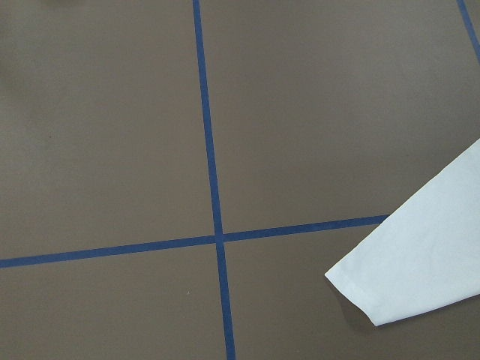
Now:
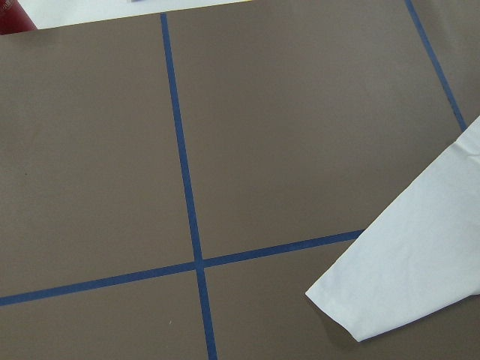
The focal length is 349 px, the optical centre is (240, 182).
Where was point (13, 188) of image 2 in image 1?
[36, 150]
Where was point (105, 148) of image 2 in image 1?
[129, 116]
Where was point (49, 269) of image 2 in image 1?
[70, 233]
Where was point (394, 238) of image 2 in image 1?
[419, 225]
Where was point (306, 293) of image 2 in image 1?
[325, 274]
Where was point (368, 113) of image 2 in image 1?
[402, 95]
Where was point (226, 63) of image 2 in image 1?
[257, 34]
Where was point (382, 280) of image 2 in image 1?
[404, 267]
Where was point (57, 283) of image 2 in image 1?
[77, 247]
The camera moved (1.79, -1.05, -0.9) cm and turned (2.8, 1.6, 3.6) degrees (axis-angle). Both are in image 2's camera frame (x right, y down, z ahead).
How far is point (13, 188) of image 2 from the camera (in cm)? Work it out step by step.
Match in image 1: (36, 150)
Lens distortion: small
Without the rotation = (36, 150) rotated by (-2.8, -1.6, -3.6) degrees = (22, 180)
Disparity in x = 22 - 13 = 9 px, too small to triangulate
Depth by eye ~ 45.8 cm
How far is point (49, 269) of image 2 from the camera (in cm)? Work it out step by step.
Match in image 1: (70, 233)
Lens distortion: small
Without the rotation = (70, 233) rotated by (-2.8, -1.6, -3.6) degrees = (60, 263)
Disparity in x = 60 - 49 = 11 px
Pixels from centre = 60 - 240 = -180 px
Depth = (focal length * move right - pixels from centre * move ahead) / disparity = (349 * 1.79 - (-180) * (-0.9)) / 11 = (624.71 - 162) / 11 = 462.71 / 11 = 42.1 cm
